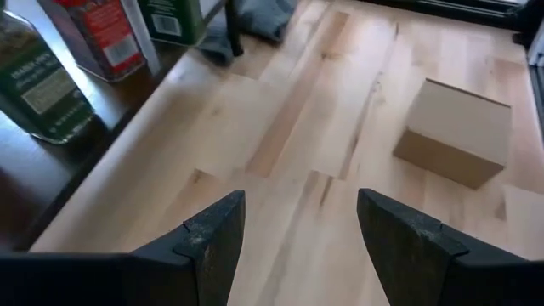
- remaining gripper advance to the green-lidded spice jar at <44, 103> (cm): 10
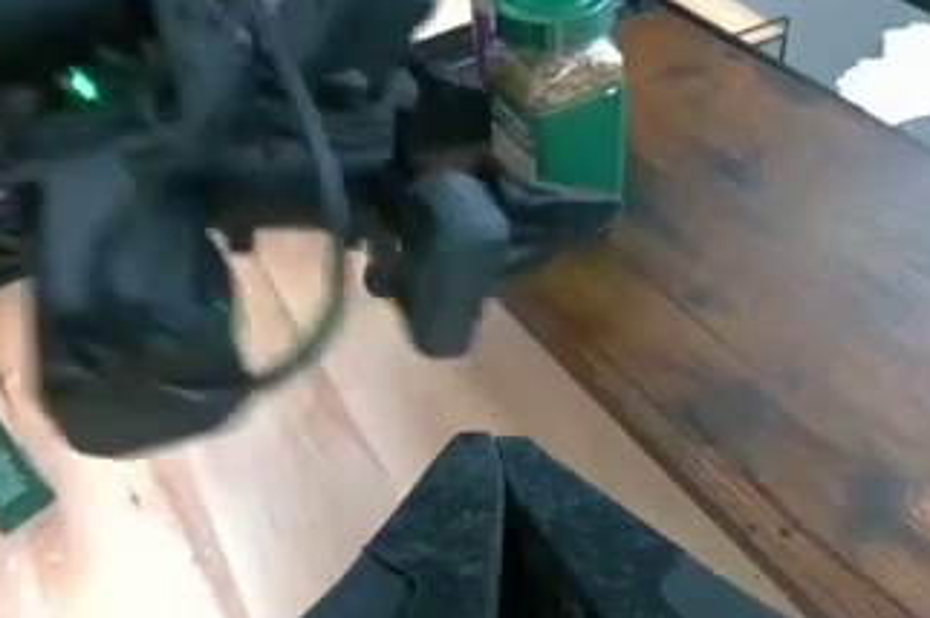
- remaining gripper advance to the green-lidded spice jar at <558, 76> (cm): 26
